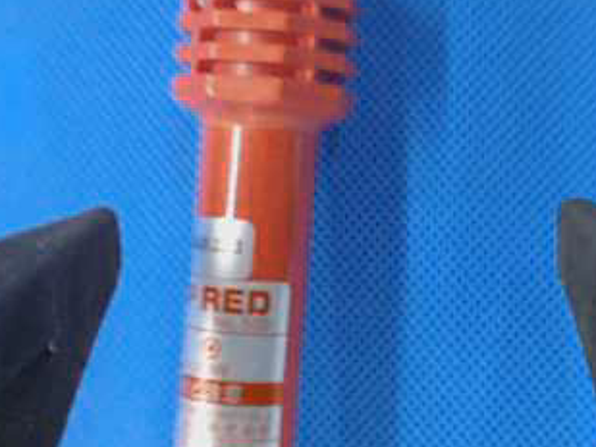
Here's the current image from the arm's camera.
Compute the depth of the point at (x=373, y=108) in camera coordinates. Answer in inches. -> I'd say 7.5 inches.
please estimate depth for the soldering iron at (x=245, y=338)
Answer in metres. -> Approximately 0.168 metres.
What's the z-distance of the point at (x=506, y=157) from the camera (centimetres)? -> Its depth is about 18.7 centimetres.
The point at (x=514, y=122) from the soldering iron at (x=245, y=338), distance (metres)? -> Around 0.053 metres, point to point.
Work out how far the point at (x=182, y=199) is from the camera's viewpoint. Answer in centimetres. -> 19.9 centimetres.
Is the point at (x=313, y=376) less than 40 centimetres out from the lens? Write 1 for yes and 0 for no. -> 1
